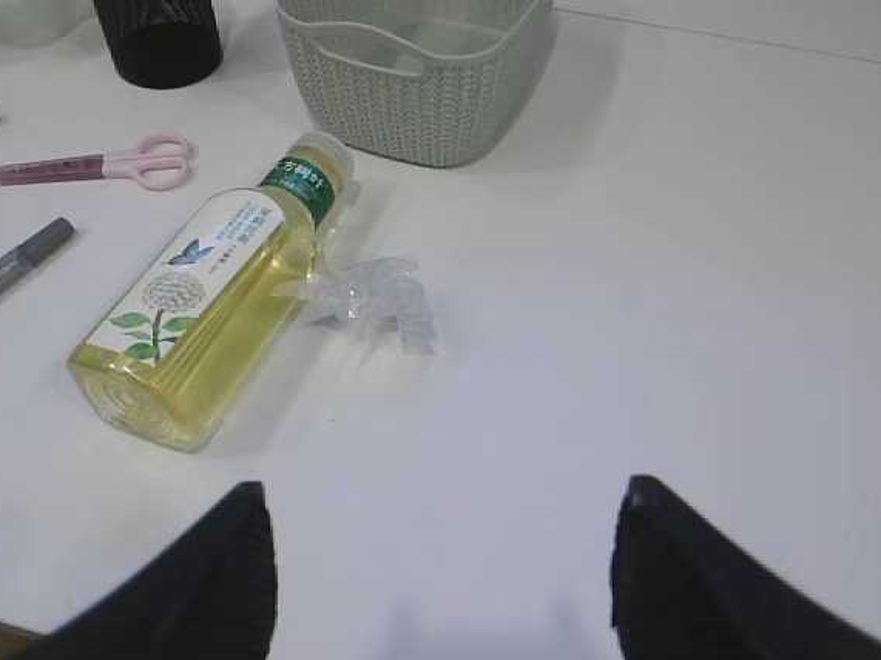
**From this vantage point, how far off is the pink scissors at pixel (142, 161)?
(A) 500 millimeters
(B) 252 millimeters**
A

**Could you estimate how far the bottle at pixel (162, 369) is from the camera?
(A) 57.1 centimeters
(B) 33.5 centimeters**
B

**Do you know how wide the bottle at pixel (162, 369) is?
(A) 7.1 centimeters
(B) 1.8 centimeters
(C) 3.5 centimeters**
A

